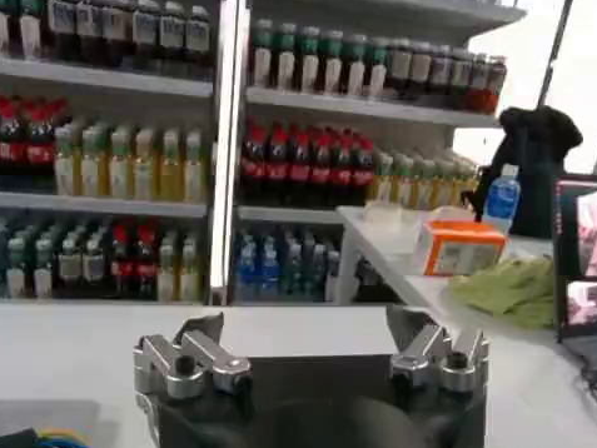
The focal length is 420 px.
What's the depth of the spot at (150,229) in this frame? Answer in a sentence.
From the lens, the spot at (150,229) is about 1.34 meters away.
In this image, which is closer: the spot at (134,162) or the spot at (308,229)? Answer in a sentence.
Of the spot at (134,162) and the spot at (308,229), the lower depth value goes to the spot at (134,162).
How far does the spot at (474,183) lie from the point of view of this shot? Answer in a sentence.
By my estimate, the spot at (474,183) is 1.45 meters from the camera.
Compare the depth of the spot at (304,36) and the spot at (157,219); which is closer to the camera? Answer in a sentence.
Comparing the spot at (304,36) with the spot at (157,219), the nearer to the camera is the spot at (304,36).
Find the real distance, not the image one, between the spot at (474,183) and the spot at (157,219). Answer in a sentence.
The distance separating the spot at (474,183) and the spot at (157,219) is roughly 1.11 meters.
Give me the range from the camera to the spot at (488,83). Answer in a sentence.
The spot at (488,83) has a depth from the camera of 1.37 meters.
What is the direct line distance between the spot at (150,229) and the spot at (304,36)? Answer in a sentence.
distance from the spot at (150,229) to the spot at (304,36) is roughly 0.77 meters
